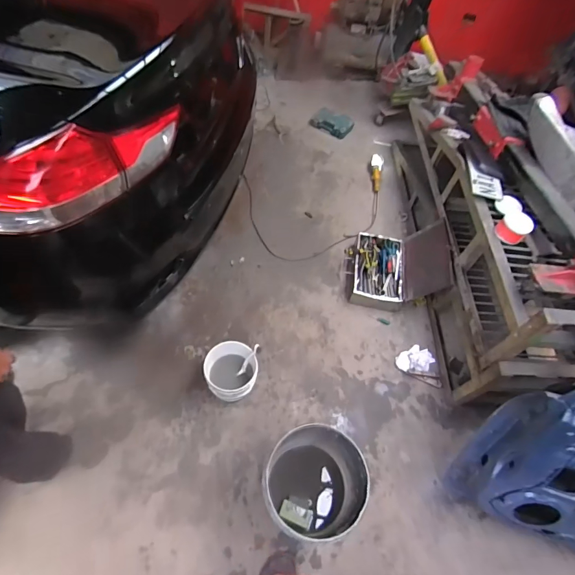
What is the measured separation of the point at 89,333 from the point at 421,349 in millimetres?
1388

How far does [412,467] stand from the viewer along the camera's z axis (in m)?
1.367

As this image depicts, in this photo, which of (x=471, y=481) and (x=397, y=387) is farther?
(x=397, y=387)

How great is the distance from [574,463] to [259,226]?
1485 mm

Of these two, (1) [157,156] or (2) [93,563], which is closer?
(1) [157,156]

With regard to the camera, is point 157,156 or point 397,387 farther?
point 397,387

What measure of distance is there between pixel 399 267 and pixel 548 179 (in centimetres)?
64.8

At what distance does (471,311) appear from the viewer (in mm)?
1417

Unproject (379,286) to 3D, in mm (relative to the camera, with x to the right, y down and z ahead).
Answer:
(425, -4, 1694)

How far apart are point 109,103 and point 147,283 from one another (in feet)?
1.735

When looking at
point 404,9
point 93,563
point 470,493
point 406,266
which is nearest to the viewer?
point 93,563

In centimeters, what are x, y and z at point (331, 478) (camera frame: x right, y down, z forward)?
(14.9, 64.2, 123.4)

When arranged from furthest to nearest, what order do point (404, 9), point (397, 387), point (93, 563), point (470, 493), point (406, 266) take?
point (404, 9)
point (406, 266)
point (397, 387)
point (470, 493)
point (93, 563)

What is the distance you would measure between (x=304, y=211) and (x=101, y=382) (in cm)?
125.9

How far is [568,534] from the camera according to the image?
1.206 metres

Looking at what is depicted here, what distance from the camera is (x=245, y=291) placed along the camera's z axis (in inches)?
66.30

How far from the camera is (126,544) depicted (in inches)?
45.94

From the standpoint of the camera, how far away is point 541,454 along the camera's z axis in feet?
3.378

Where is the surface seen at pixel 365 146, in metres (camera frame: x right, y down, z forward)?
(0.492, -0.892, 2.316)

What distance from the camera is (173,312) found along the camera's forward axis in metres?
1.578

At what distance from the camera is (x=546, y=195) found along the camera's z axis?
1316mm

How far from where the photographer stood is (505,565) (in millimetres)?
1217

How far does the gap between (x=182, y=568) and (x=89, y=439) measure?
52.0 centimetres
